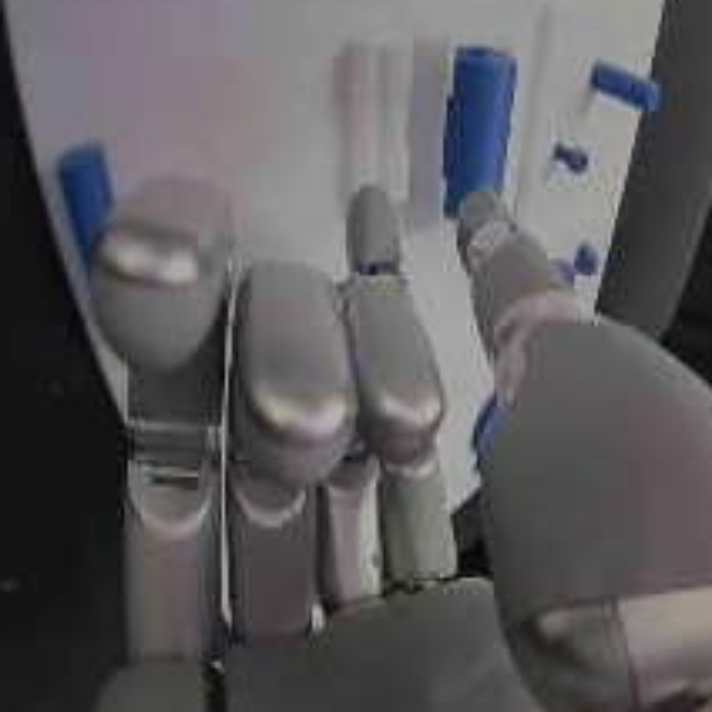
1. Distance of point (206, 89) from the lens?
13.8 cm
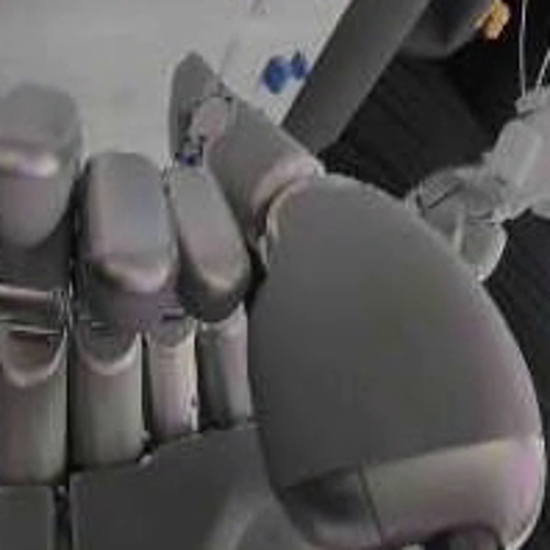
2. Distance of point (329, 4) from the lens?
29.5 cm
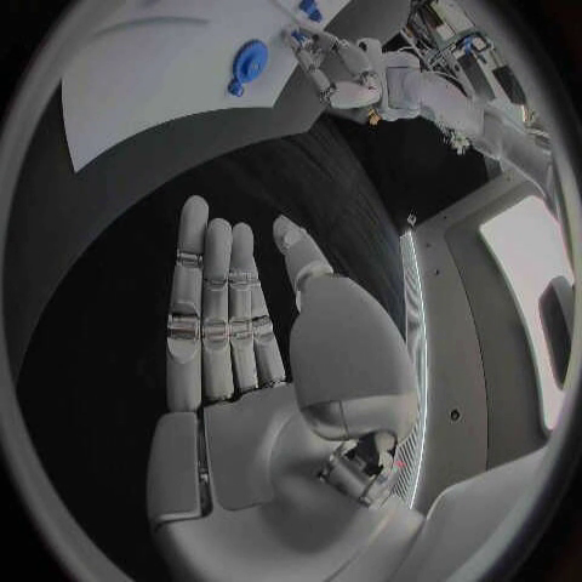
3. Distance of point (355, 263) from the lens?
119.0 cm
